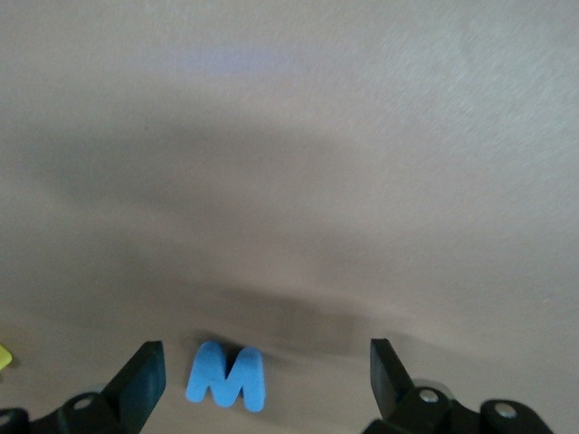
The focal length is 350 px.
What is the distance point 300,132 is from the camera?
14.0 cm

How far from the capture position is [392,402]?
0.381 ft

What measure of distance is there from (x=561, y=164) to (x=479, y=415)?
0.10 metres

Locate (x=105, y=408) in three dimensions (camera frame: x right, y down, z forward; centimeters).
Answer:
(-5.4, 5.6, 10.1)

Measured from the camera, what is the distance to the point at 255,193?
0.15 meters

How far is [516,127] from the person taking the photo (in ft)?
0.44

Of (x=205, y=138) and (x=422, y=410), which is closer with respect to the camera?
(x=422, y=410)

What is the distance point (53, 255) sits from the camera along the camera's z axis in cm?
16.5

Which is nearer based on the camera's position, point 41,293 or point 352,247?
point 352,247

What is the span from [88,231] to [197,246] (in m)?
0.05

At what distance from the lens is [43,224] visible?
0.529 feet

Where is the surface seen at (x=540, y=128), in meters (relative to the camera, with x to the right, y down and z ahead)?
(0.095, -0.034, 0.132)

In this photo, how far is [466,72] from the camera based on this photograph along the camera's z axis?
0.13m

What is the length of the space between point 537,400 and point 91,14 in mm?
257

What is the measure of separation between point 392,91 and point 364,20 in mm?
28

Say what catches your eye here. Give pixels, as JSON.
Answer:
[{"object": "yellow letter", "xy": [3, 356]}]

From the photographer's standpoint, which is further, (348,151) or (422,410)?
(348,151)

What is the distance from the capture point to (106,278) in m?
0.17
